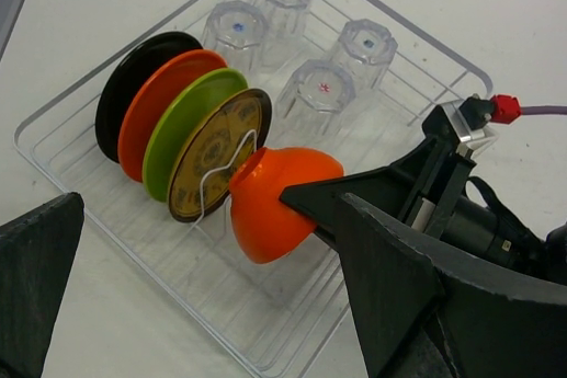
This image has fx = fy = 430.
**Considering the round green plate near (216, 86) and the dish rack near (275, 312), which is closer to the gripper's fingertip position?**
The round green plate

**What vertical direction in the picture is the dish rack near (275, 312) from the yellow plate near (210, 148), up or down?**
Down

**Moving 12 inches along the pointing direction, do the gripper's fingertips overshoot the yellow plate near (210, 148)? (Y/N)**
Y

